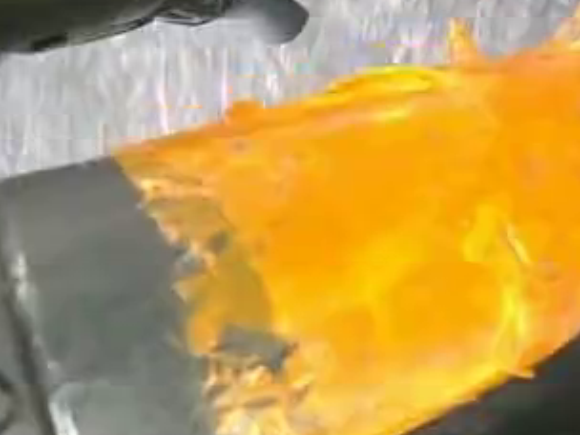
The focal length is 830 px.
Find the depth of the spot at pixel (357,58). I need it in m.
0.695 m
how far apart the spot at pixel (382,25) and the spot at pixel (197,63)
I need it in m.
0.219 m
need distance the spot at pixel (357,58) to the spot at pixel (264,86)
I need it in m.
0.109 m
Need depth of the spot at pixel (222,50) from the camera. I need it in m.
0.793 m
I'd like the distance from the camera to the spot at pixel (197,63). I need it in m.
0.818 m
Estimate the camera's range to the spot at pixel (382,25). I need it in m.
0.672 m
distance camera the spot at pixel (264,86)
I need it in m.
0.768 m
